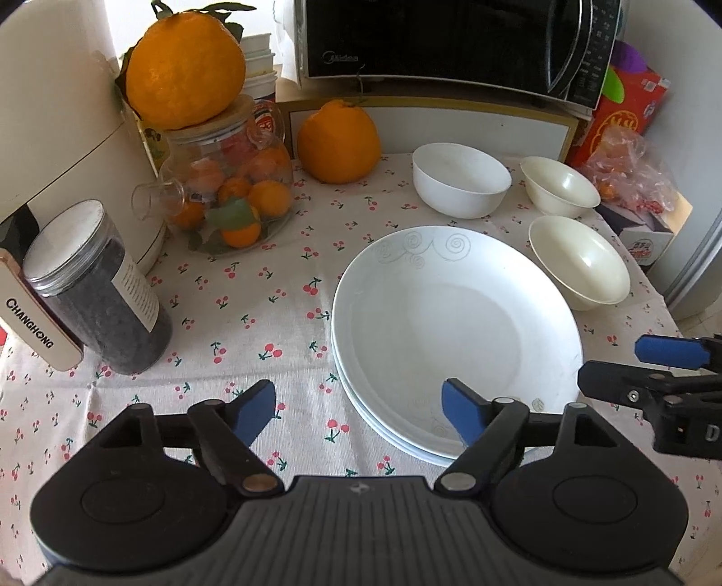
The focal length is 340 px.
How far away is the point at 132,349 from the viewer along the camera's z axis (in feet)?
0.670

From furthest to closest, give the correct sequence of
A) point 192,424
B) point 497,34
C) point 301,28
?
point 497,34
point 301,28
point 192,424

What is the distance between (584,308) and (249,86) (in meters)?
0.387

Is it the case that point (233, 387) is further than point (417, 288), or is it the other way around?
point (417, 288)

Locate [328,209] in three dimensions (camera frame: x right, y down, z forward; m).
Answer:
(-0.031, -0.099, 0.336)

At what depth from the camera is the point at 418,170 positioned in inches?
12.35

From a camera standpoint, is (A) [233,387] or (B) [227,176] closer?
(A) [233,387]

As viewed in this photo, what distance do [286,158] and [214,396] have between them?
22.6 centimetres

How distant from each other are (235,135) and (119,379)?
221mm

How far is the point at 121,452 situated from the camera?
59 mm

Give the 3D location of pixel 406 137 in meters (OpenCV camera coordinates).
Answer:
(0.068, -0.239, 0.431)

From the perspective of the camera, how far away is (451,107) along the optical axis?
406 millimetres

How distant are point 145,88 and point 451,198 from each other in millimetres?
282

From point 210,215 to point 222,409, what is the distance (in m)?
0.220

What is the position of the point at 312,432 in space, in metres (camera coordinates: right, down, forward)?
(-0.030, 0.081, 0.202)

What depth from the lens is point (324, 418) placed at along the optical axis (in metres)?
0.208

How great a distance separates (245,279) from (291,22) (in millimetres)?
295

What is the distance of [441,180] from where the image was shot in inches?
14.51

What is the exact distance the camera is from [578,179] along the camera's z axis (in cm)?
36.3

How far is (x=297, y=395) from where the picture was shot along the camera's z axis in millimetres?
217

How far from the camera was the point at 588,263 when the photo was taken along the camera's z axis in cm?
28.9

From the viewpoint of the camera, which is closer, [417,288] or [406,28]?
[417,288]

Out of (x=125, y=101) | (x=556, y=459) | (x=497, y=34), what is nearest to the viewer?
(x=556, y=459)
